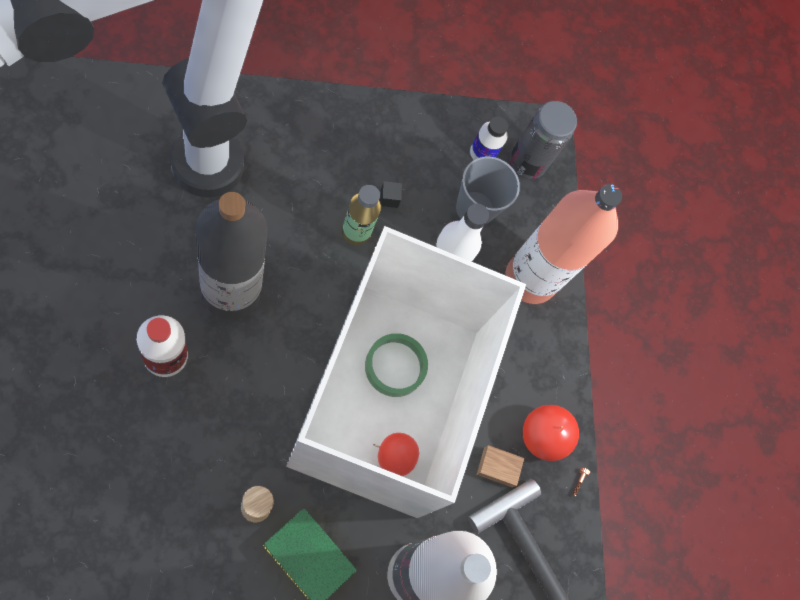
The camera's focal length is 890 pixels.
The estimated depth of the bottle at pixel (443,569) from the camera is 0.98m.
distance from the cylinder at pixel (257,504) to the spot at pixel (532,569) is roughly 0.40m
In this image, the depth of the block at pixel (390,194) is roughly 1.38m.
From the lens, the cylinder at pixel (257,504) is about 1.15m away.
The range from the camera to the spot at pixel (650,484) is 2.15m.
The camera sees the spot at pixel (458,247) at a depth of 1.23m.
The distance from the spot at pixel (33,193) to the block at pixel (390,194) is 0.53m.
